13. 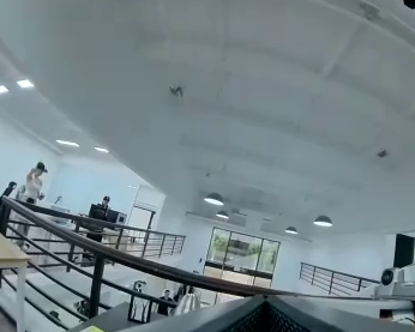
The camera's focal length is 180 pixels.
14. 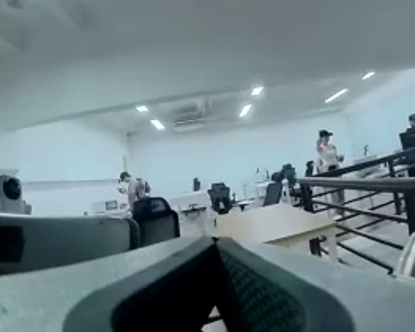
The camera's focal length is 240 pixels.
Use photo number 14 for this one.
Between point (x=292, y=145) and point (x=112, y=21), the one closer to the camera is point (x=112, y=21).
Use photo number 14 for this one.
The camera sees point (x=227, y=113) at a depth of 4.82 meters.
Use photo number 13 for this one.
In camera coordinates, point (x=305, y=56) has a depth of 2.09 meters.
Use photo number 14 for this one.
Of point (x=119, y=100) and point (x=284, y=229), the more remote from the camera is point (x=119, y=100).
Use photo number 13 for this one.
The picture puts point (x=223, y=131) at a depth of 4.08 meters.
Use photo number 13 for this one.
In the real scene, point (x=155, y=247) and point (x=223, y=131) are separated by 4.05 meters, point to point.
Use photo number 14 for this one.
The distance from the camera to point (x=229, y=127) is 5.00 meters.
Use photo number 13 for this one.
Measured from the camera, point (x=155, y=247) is 5.43 meters away.
